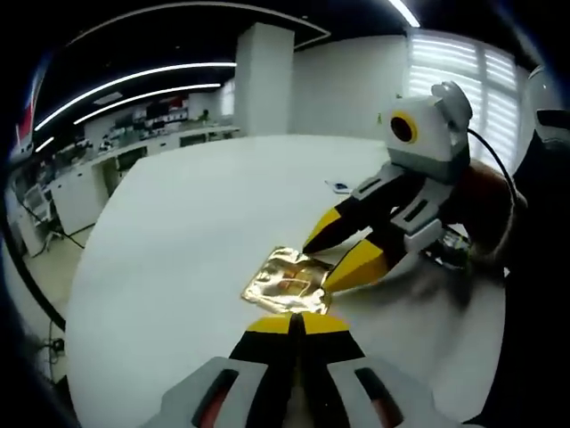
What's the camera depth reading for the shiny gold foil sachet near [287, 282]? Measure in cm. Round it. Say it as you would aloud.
Fifteen centimetres.
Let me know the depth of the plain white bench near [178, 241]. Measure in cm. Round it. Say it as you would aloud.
Eighteen centimetres.
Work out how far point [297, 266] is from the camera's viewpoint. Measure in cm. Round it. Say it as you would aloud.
Seventeen centimetres.
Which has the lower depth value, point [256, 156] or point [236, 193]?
Point [236, 193].
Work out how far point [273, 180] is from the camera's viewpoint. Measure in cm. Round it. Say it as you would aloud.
Thirty-five centimetres.
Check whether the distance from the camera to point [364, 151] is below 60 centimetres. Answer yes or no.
No.
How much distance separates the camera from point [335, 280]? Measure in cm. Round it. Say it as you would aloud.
Twelve centimetres.
